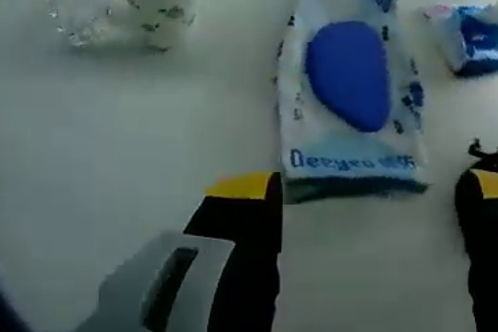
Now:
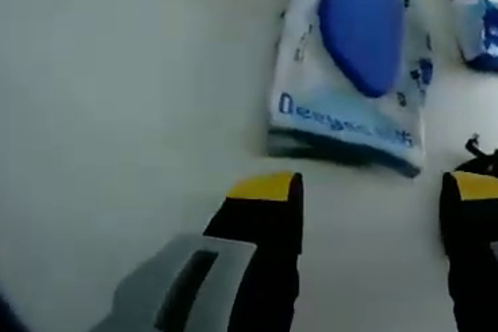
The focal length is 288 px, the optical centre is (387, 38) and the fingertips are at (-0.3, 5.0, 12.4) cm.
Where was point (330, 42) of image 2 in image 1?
[323, 94]
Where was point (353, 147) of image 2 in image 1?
[361, 180]
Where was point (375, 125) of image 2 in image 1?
[378, 157]
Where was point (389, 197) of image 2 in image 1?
[401, 213]
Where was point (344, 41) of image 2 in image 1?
[335, 89]
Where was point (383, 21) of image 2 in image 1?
[366, 59]
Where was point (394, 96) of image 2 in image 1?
[391, 126]
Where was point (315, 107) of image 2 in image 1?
[322, 155]
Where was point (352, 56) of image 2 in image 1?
[345, 100]
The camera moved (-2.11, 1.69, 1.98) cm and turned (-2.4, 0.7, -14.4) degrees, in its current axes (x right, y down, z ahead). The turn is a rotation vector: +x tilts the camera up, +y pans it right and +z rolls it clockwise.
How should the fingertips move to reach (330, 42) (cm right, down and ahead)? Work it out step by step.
Match in image 1: (323, 94)
Lens distortion: small
Without the rotation = (323, 94) rotated by (2.4, -0.7, 14.4) degrees = (309, 64)
Disparity in y = 64 - 42 = 22 px
Pixels from centre = 64 - 38 = 26 px
Depth = (focal length * move down - pixels from centre * move ahead) / disparity = (288 * 1.69 - 26 * 1.98) / 22 = (486.72 - 51.48) / 22 = 435.24 / 22 = 19.8 cm
Right of the camera = (x - centre x) * depth / focal length = (330 - 387) * 19.8 / 288 = -3.9 cm
Down from the camera = (y - centre y) * depth / focal length = (42 - 38) * 19.8 / 288 = 0.3 cm
Offset = (right, down, depth) - fingertips = (-3.9, 0.3, 19.8) - (-0.3, 5.0, 12.4) = (-3.6, -4.7, 7.4) cm
Between the fingers? no
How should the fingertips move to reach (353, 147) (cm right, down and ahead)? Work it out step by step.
Match in image 1: (361, 180)
Lens distortion: too large to triangulate
Estimated depth ≈ 16.9 cm
Right of the camera ≈ -2.1 cm
Down from the camera ≈ 6.7 cm
Offset = (right, down, depth) - fingertips = (-2.1, 6.7, 16.9) - (-0.3, 5.0, 12.4) = (-1.8, 1.7, 4.5) cm
Between the fingers? no
